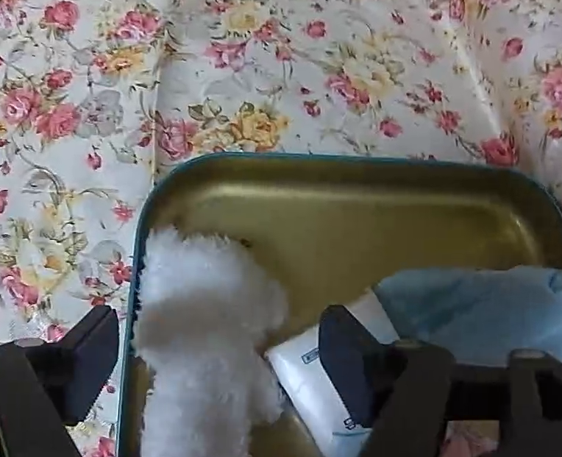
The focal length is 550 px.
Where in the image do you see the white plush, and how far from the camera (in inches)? (203,336), 7.5 inches
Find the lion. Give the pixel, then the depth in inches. not found
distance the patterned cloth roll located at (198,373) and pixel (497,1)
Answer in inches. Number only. no patterned cloth roll in view
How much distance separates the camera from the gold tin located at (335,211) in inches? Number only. 10.5
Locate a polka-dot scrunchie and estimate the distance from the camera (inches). not found
